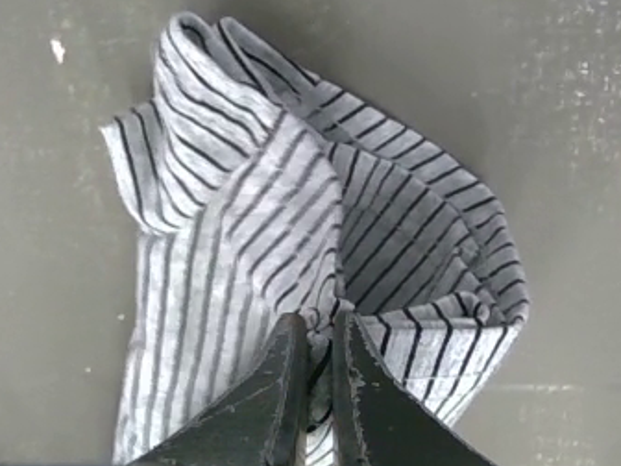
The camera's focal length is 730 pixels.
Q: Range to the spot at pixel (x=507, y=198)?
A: The spot at pixel (x=507, y=198) sits about 203 millimeters away.
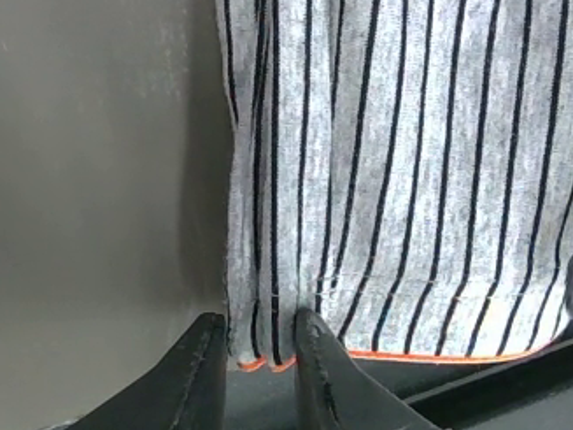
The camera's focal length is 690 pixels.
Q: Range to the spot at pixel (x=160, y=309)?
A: The spot at pixel (x=160, y=309) sits about 151 millimeters away.
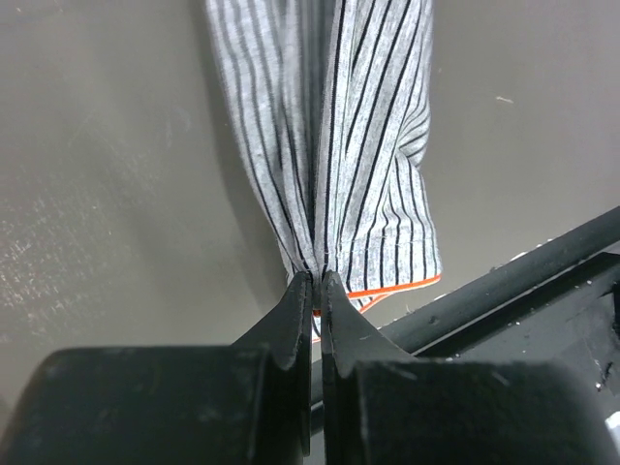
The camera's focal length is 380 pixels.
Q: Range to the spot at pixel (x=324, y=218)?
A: The spot at pixel (x=324, y=218) sits about 145 millimeters away.
